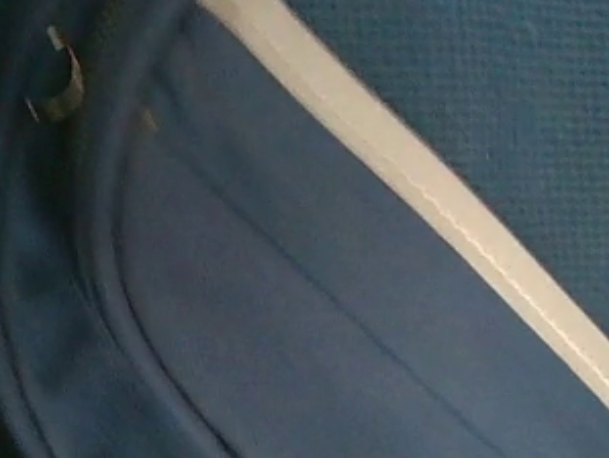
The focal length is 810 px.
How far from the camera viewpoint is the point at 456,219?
0.455ft

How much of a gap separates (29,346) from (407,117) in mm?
70

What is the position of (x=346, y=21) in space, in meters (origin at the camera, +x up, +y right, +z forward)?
(0.031, 0.006, 0.127)

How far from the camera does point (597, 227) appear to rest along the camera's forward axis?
0.499ft

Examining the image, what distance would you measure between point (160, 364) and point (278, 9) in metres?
0.058

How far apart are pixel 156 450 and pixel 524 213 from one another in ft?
0.243

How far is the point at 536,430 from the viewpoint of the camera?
0.150m

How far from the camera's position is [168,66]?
11.9 centimetres

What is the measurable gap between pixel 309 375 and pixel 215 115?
0.148ft

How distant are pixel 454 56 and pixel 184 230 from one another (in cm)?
5.1

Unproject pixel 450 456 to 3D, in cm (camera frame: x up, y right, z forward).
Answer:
(-4.0, 2.6, 14.4)

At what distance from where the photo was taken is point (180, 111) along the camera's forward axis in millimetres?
121

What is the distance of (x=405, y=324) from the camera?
13.8 cm

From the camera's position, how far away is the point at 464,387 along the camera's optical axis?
0.470 feet

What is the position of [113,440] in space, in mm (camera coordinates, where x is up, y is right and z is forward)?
(-35, -31, 127)

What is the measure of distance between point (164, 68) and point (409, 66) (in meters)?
0.039

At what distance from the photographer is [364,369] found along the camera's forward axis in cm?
13.7

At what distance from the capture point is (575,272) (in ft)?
0.495
